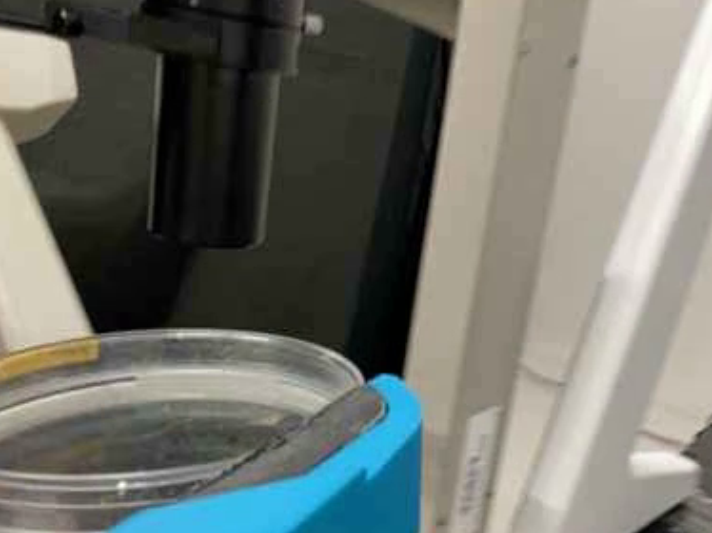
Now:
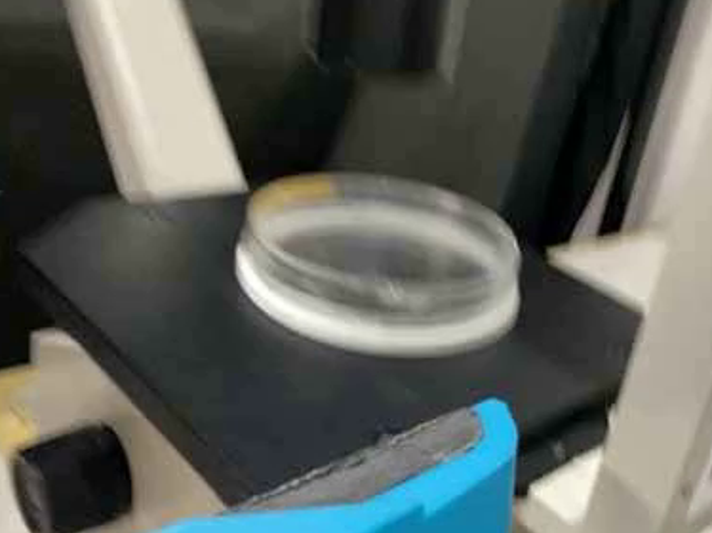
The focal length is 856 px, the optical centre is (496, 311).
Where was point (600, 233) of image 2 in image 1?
hidden
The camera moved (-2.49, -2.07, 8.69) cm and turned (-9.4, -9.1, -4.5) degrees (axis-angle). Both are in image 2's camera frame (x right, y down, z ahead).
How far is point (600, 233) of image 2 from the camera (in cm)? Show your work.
Match in image 1: hidden, so can't triangulate
Depth by eye ≈ 109.5 cm
